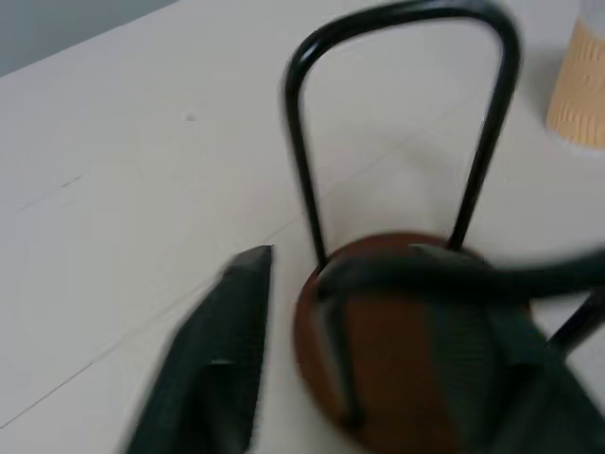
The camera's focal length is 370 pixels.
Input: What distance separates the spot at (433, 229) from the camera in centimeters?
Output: Around 20.7 cm
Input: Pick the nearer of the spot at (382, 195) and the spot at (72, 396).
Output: The spot at (72, 396)
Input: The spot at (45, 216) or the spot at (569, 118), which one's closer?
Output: The spot at (569, 118)
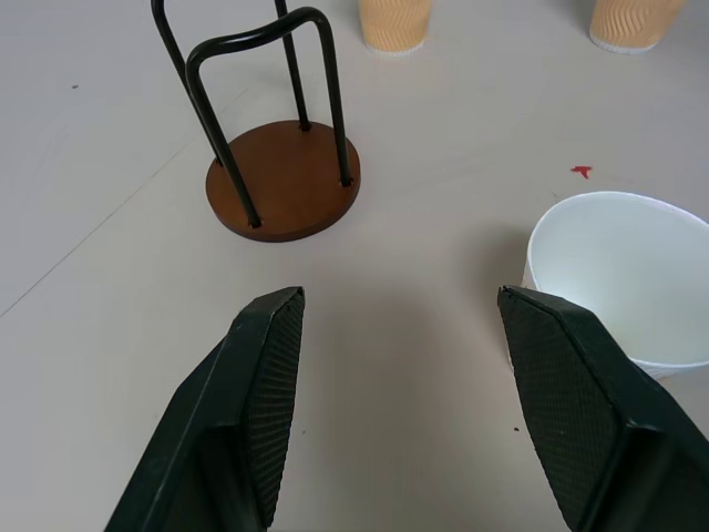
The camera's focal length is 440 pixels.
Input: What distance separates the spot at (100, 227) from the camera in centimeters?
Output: Around 29.3 cm
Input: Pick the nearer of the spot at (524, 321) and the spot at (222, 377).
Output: The spot at (222, 377)
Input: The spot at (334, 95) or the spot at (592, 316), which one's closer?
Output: The spot at (592, 316)
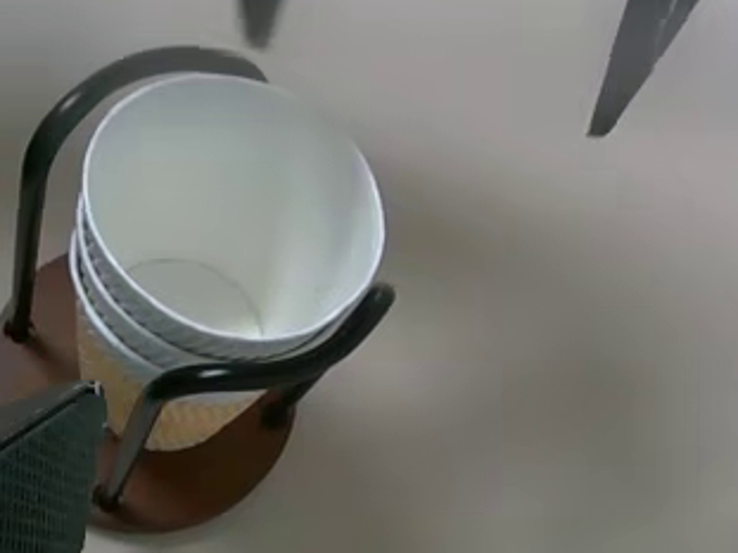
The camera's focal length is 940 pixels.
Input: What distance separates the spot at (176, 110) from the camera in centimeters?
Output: Around 23.8 cm
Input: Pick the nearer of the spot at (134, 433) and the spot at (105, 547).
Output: The spot at (134, 433)
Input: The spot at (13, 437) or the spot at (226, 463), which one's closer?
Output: The spot at (13, 437)
